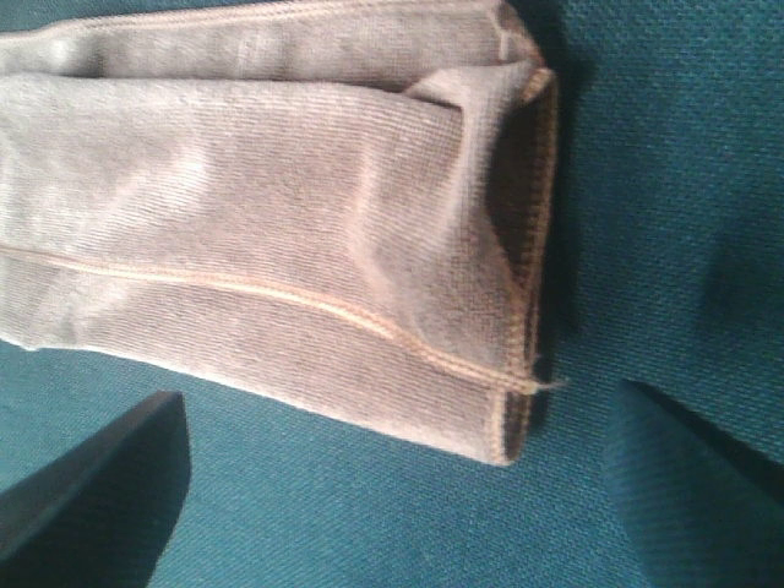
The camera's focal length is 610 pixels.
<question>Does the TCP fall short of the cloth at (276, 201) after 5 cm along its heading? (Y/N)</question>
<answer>Y</answer>
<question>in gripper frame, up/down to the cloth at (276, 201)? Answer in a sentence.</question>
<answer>In the tool frame, the up-or-down offset from the tool line to the cloth at (276, 201) is 2.5 cm up.</answer>
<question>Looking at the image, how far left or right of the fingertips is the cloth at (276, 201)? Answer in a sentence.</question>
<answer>Centering the tool tip on the cloth at (276, 201) calls for a sideways translation of 3.5 cm left.</answer>
